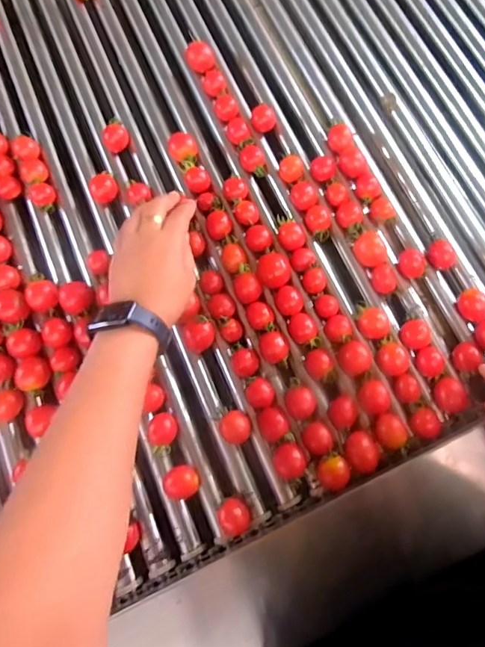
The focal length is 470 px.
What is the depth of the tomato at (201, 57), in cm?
55.5
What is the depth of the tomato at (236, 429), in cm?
44.2
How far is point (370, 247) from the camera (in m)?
0.470
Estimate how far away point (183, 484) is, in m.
0.423
